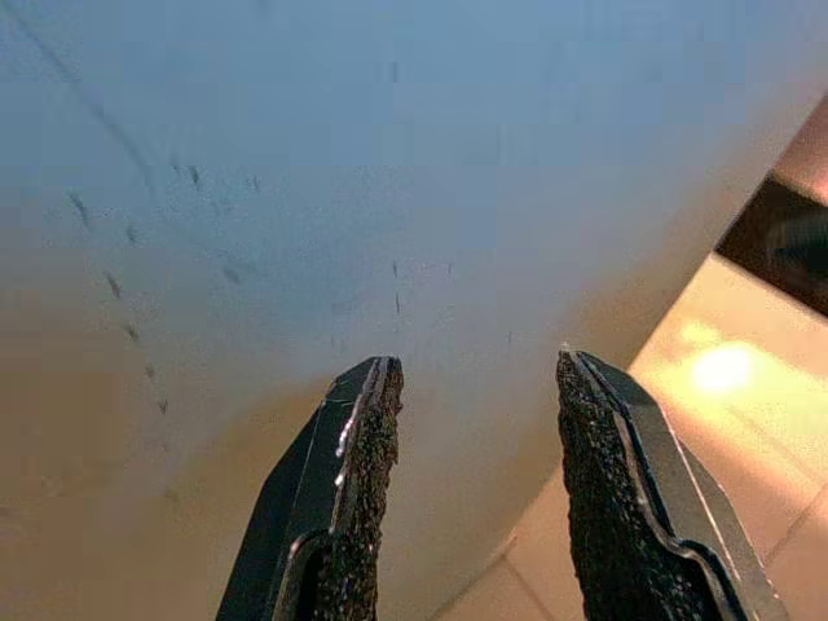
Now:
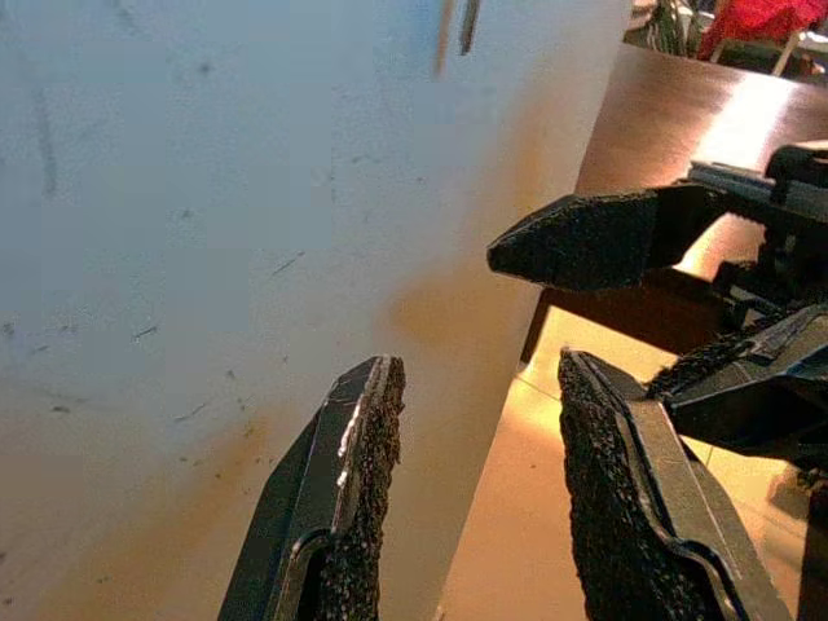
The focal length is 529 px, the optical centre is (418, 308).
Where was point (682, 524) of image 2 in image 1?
on the gripper
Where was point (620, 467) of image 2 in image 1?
on the gripper
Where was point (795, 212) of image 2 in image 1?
out of view
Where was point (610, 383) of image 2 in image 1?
on the gripper
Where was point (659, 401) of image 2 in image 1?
on the gripper
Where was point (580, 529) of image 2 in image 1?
on the gripper
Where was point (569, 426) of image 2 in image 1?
on the gripper
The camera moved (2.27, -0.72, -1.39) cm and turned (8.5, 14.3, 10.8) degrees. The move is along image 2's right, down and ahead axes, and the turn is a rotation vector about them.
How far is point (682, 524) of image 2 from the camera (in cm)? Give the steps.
Match in image 1: it moves with the camera, so can't triangulate
Depth by eye ≈ 6.6 cm
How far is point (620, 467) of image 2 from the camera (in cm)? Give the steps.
Match in image 1: it moves with the camera, so can't triangulate
Depth by eye ≈ 7.6 cm
